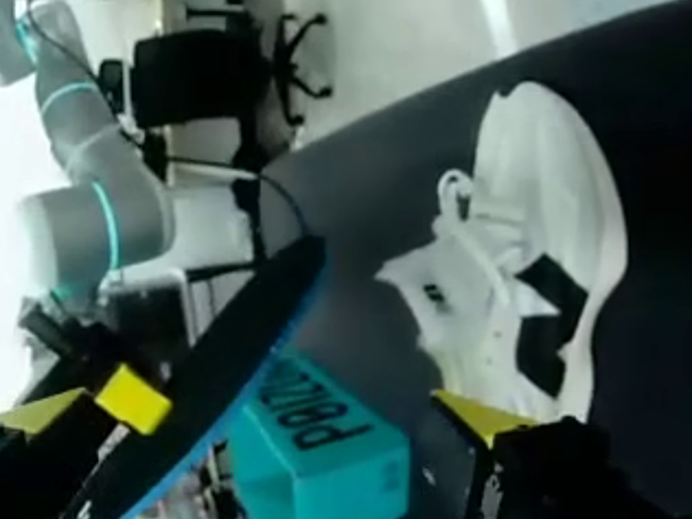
Prompt: How far apart, point to point, are the surface at <320, 112> and the surface at <408, 189>? Measure in centimetres.
Response: 192 cm.

Prompt: How far apart, point to point, are the surface at <368, 101> and the surface at <220, 224>? Measure in centimetres.
Response: 164 cm.

Prompt: How far apart, point to point, are the surface at <594, 423> and the surface at <132, 38>? Measure in centimetres.
Response: 343 cm.

Prompt: What's farther from the viewpoint: the surface at <368, 101> or the surface at <132, 38>?
Response: The surface at <132, 38>.

Prompt: Distance of the surface at <268, 33> from the lens? Measure in centimetres.
Response: 273 cm.

Prompt: Please verify whether the lens is less than 100 cm from the surface at <320, 112>. Reply YES or NO.
Response: NO.

